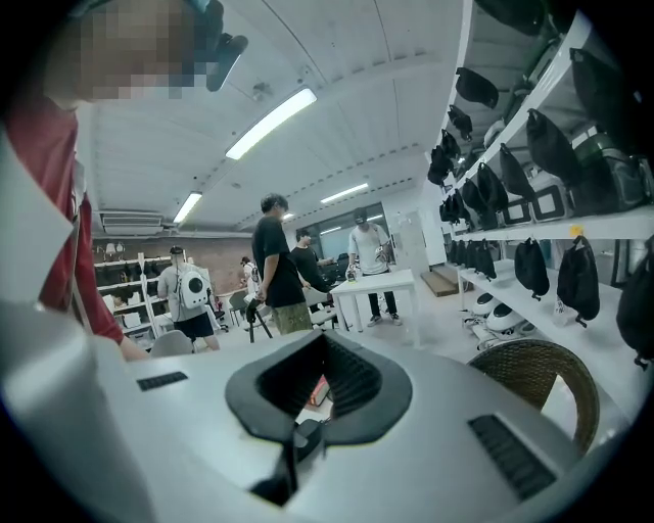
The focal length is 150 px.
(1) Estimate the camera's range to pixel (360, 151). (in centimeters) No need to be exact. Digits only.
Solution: 252
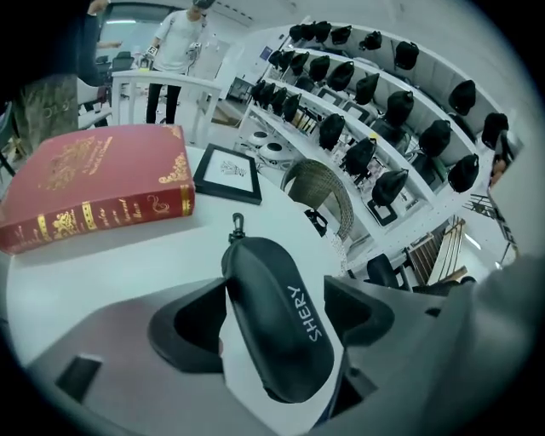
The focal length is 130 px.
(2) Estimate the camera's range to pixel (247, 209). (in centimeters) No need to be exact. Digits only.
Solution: 20
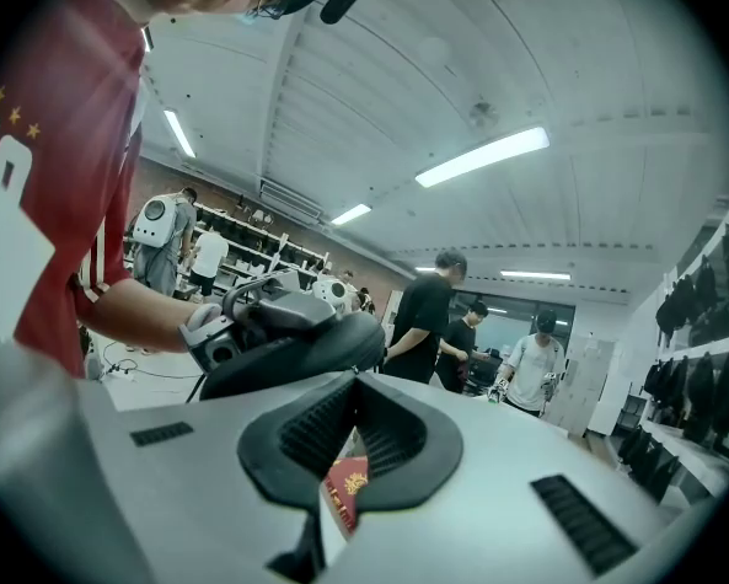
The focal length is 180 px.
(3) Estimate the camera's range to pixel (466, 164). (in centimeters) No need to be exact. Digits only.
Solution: 120
